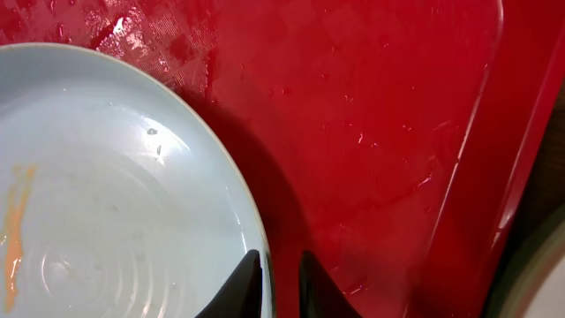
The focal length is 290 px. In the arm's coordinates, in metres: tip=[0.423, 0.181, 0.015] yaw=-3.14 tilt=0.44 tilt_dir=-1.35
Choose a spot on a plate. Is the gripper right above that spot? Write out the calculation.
Plate: pixel (132, 226)
Where the gripper would land: (285, 244)
Error right in the picture ≈ -0.066 m
Error up in the picture ≈ 0.005 m
Picture right, in the arm's axes = (cos(yaw), sin(yaw)) = (cos(-3.14), sin(-3.14)) = (-1.000, -0.002)
Picture up, in the arm's axes = (-sin(yaw), cos(yaw)) = (0.002, -1.000)
Move = error right × picture right + error up × picture up = -0.066 × (-1.000, -0.002) + 0.005 × (0.002, -1.000) = (0.066, -0.005) m
Goal = tip + move = (0.423, 0.181) + (0.066, -0.005) = (0.489, 0.176) m
Length of the move = √(0.066² + (-0.005)²) = 0.066 m
Lined up (within 0.02 m)? 0.066 ≥ 0.02, so no
